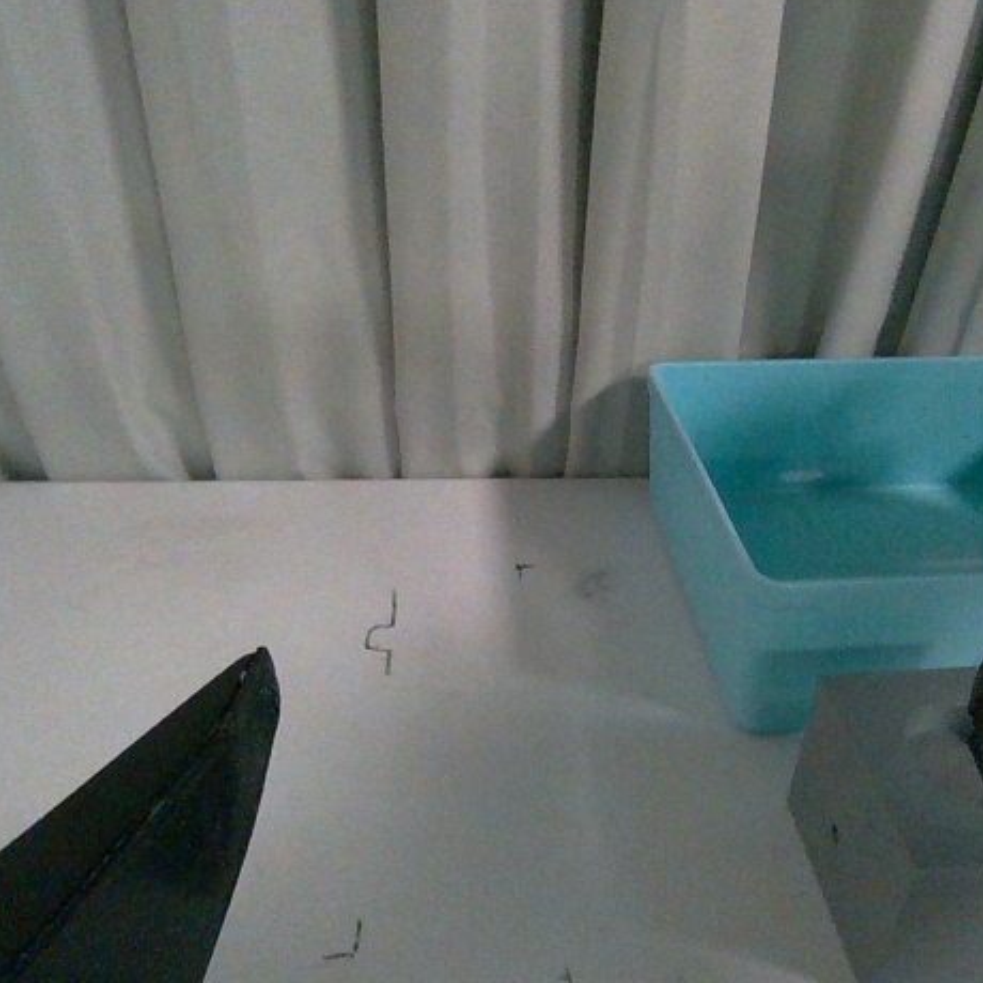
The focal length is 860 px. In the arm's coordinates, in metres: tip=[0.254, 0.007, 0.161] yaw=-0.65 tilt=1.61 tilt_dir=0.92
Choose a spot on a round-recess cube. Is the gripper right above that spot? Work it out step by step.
Round-recess cube: pixel (894, 815)
Where the gripper would land: below the picture
Gap right in the picture ≈ 0.123 m
Gap up in the picture ≈ 0.125 m
Picture right, in the arm's axes = (cos(yaw), sin(yaw)) = (cos(-0.65), sin(-0.65)) = (0.796, -0.605)
Picture up, in the arm's axes = (-sin(yaw), cos(yaw)) = (0.605, 0.796)
Move = gap right × picture right + gap up × picture up = 0.123 × (0.796, -0.605) + 0.125 × (0.605, 0.796) = (0.174, 0.025) m
New position = tip + move = (0.254, 0.007) + (0.174, 0.025) = (0.428, 0.032) m
Length of the move = √(0.174² + 0.025²) = 0.176 m
Lined up (within 0.02 m)? 0.176 ≥ 0.02, so no
